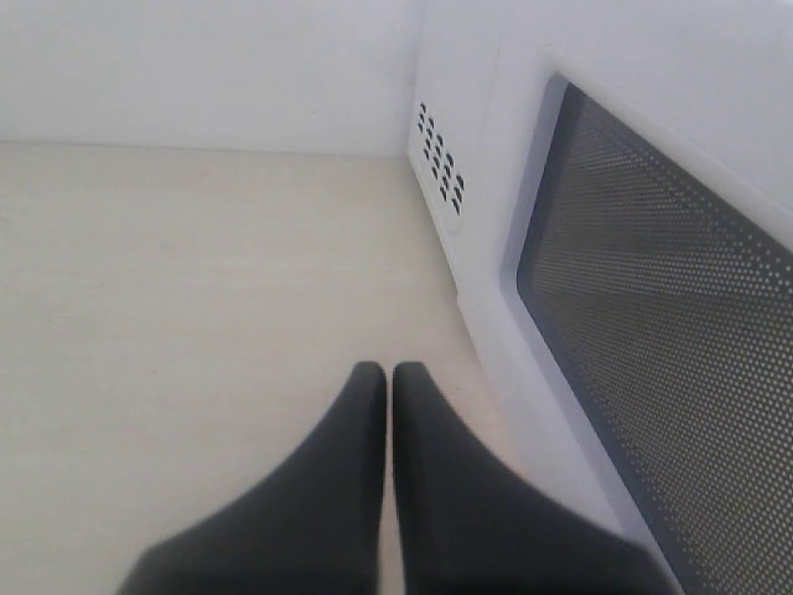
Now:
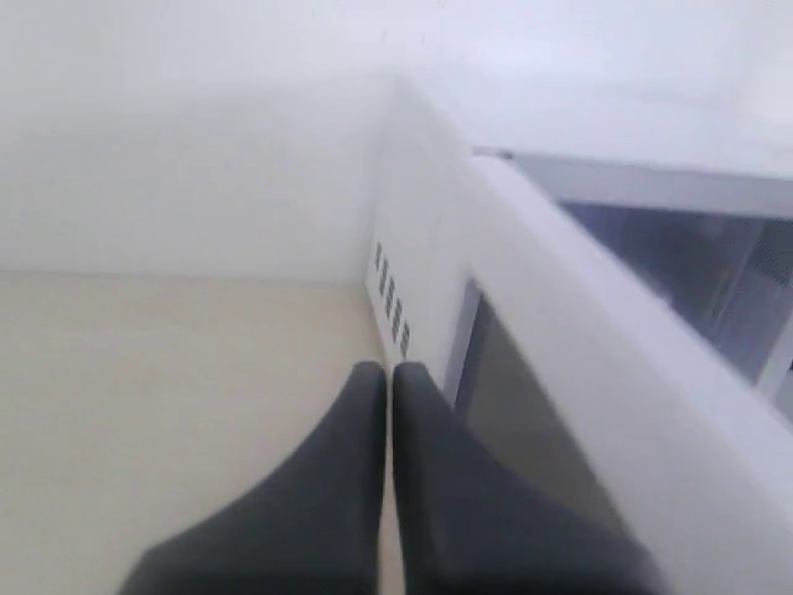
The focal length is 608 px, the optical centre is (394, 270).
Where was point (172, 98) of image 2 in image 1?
out of view
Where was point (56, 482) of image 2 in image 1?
[79, 342]
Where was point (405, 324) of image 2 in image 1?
[458, 176]
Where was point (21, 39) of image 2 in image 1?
out of view
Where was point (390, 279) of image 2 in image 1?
[437, 136]
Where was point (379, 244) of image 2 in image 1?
[423, 104]
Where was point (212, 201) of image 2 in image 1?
[234, 56]
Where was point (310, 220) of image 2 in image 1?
[344, 79]
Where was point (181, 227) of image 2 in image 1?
[202, 88]
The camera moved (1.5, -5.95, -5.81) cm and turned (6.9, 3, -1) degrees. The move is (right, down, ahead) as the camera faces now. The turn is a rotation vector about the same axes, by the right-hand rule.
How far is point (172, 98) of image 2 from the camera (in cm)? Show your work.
Same point in image 1: out of view, so can't triangulate
Depth by eye: about 59.0 cm
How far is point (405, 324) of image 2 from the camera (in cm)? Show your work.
Same point in image 1: (458, 176)
Lens distortion: small
Corrected for the turn = (458, 176) rotated by (-6.9, -3, 1) degrees = (426, 251)
Shift in y = 251 - 324 = -73 px
Pixels from centre = 251 - 270 = -19 px
Depth = (focal length * move down - pixels from centre * move ahead) / shift = (608 * (-5.95) - (-19) * (-5.81)) / (-73) = (-3617.6 - 110.39) / (-73) = -3727.99 / (-73) = 51.1 cm
